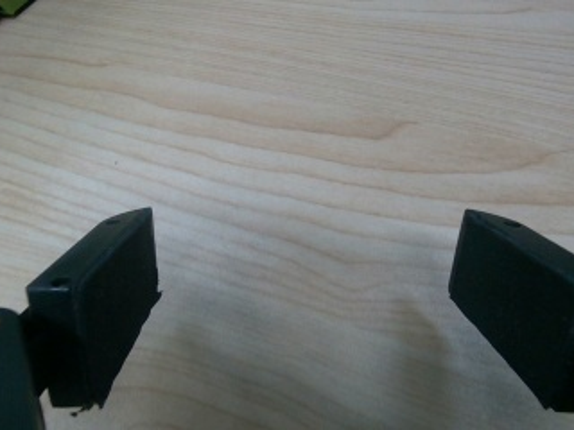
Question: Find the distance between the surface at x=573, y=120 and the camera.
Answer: The surface at x=573, y=120 sits about 6.1 inches away.

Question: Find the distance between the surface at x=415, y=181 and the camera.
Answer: The surface at x=415, y=181 sits about 5.4 inches away.

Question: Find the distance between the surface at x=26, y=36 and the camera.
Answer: The surface at x=26, y=36 sits about 7.2 inches away.

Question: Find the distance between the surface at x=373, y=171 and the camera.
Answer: The surface at x=373, y=171 sits about 5.5 inches away.

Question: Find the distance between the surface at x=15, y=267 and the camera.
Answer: The surface at x=15, y=267 sits about 4.6 inches away.

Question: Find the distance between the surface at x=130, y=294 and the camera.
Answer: The surface at x=130, y=294 sits about 3.2 inches away.

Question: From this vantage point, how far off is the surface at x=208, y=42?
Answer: It's 7.2 inches away.

